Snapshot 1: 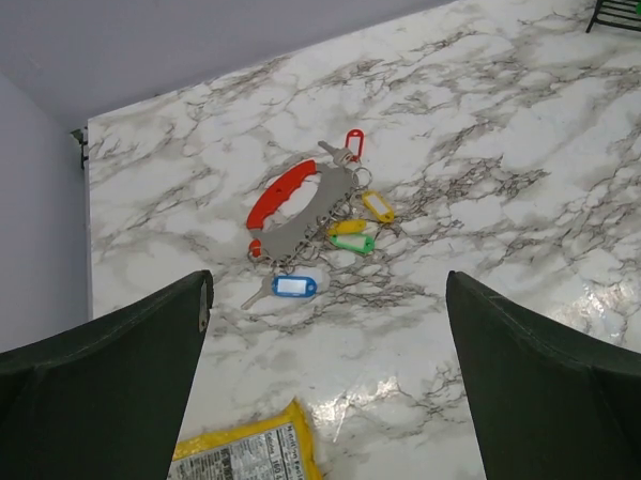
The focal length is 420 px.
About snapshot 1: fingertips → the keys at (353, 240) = 32.1 centimeters
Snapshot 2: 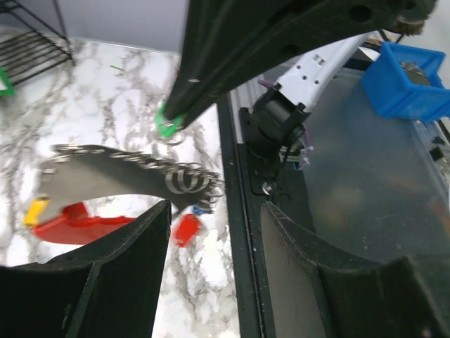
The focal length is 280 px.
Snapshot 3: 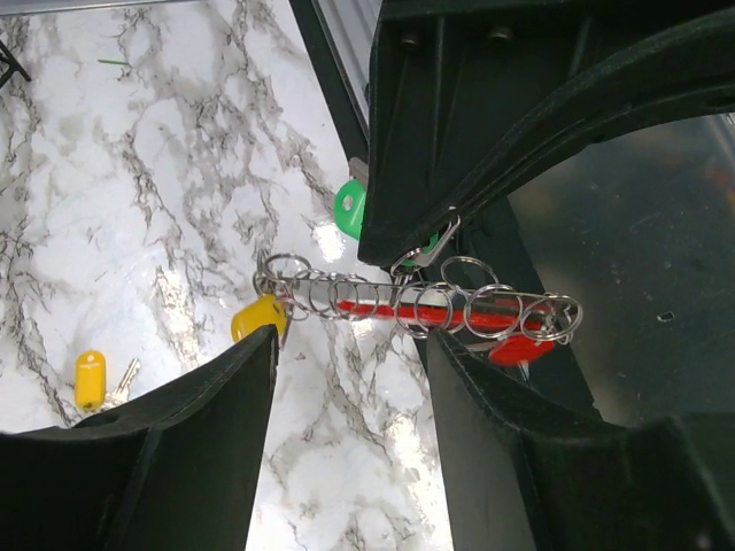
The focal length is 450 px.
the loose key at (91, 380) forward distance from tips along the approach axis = 9.1 centimeters
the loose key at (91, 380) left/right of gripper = left
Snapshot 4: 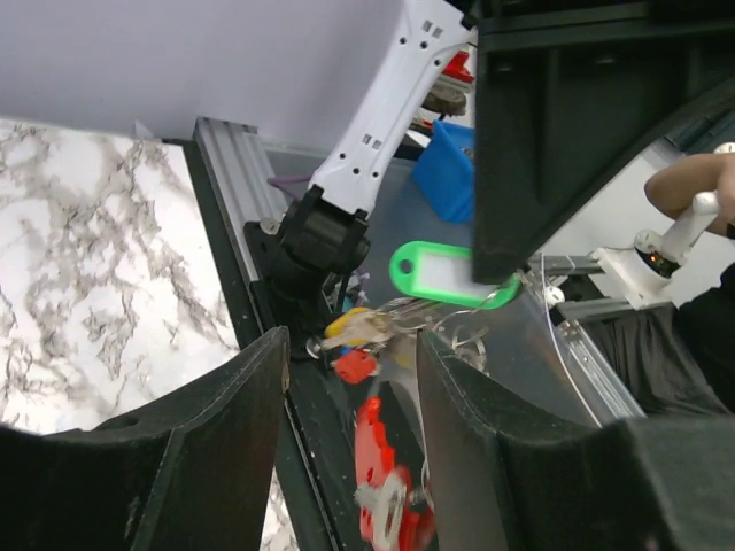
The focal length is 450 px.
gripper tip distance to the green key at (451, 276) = 4.8 centimeters
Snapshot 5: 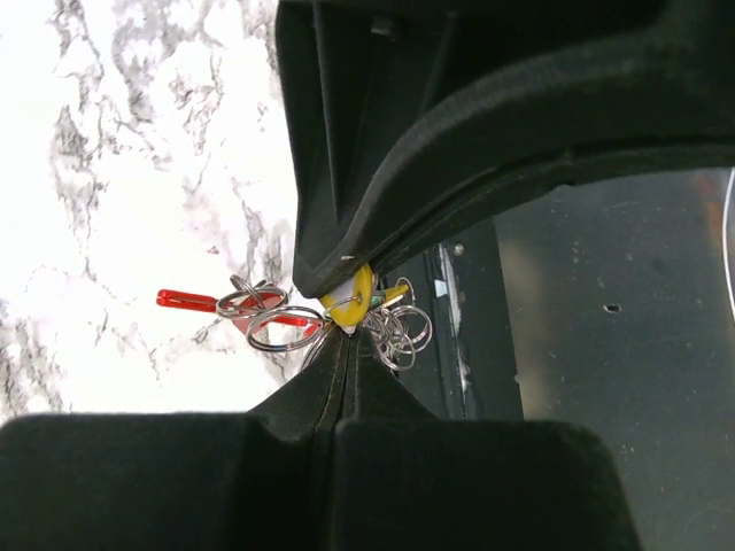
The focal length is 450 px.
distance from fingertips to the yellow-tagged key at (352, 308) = 2.7 centimeters
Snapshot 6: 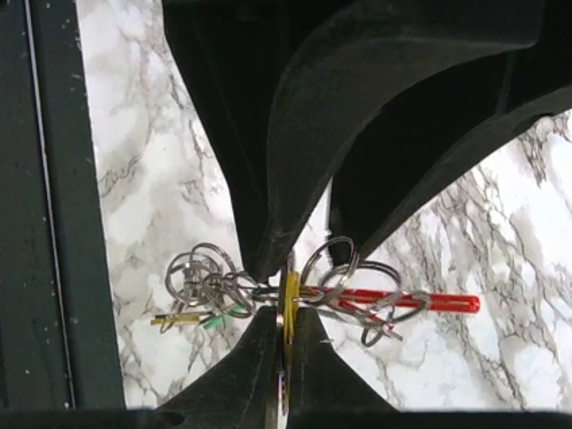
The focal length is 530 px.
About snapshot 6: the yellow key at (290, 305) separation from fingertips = 1.6 centimeters
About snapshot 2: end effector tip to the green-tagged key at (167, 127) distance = 5.3 centimeters
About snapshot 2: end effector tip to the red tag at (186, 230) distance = 15.2 centimeters
